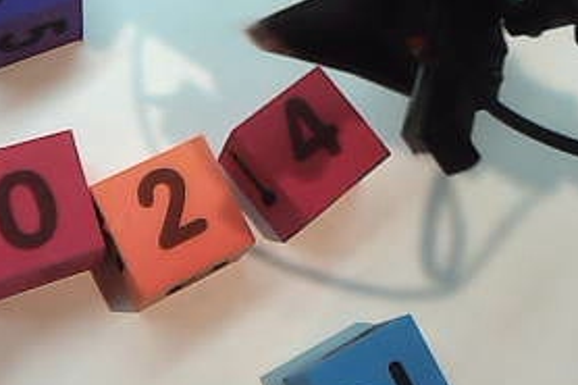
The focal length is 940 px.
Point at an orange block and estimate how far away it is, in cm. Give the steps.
Location: (171, 217)
Edge pixels: (109, 251), (231, 189)
Span in the image = √((231 - 109)² + (251 - 189)²) = 137 px
Physical span ≈ 5.4 cm
Depth = focal length · physical span / span in the image = 940 · 5.4 / 137 = 37.1 cm
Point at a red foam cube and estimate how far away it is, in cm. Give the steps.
Location: (304, 146)
Edge pixels: (245, 197), (354, 110)
Span in the image = √((354 - 245)² + (197 - 110)²) = 139 px
Physical span ≈ 6.0 cm
Depth = focal length · physical span / span in the image = 940 · 6.0 / 139 = 40.6 cm
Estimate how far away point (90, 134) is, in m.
0.43
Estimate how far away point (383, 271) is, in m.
0.44
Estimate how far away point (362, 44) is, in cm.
31.9
